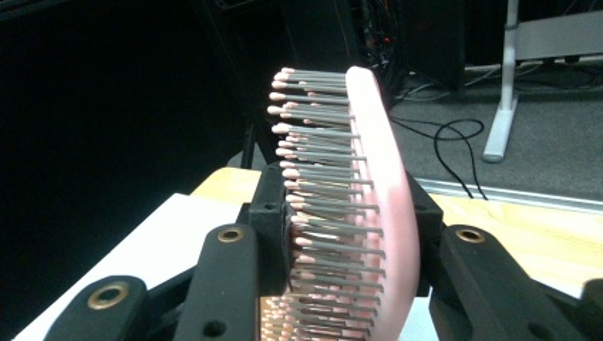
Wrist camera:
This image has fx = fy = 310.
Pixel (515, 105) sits 139.1cm from the camera.
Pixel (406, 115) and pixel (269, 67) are 76.2cm apart.
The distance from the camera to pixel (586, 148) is 110.8cm.
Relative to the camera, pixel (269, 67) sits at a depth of 137.9cm.
